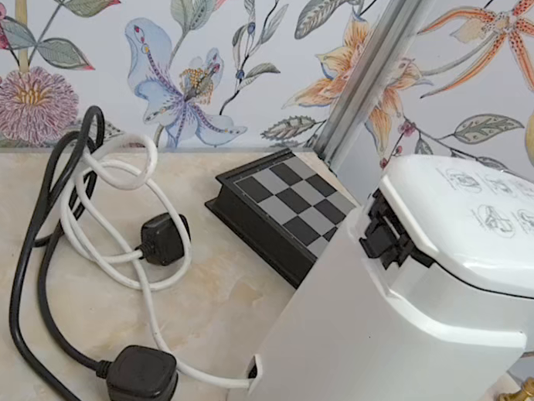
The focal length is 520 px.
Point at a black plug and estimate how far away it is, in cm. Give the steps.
Position in the image: (138, 377)
Endpoints: (101, 367), (175, 388)
Apparent size = √((175 - 101)² + (388 - 367)²) = 77 px
True size ≈ 5.4 cm
Depth = focal length · true size / apparent size = 520 · 5.4 / 77 = 36.5 cm
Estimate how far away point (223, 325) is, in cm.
47.9
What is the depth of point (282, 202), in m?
0.593
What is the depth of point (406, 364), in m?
0.290
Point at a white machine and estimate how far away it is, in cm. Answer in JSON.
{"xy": [458, 274], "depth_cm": 25.8}
